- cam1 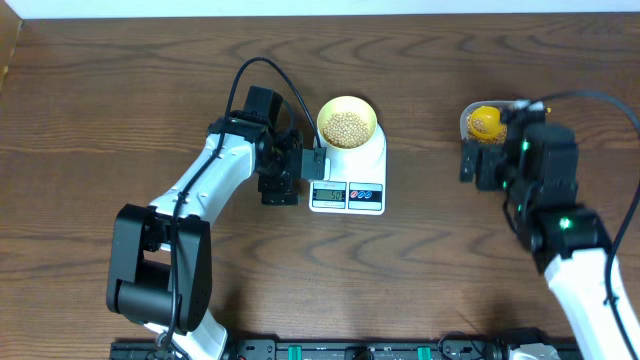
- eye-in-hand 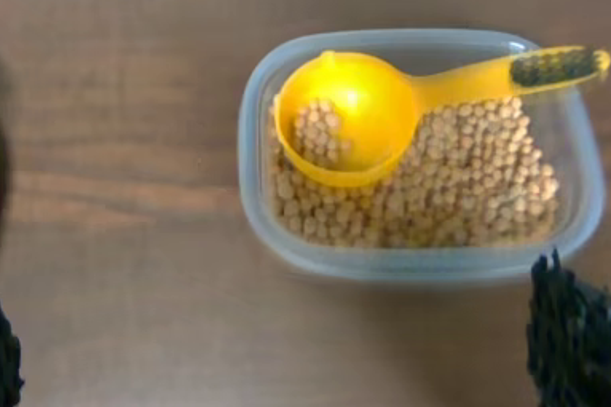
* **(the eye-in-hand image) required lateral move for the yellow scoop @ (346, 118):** right
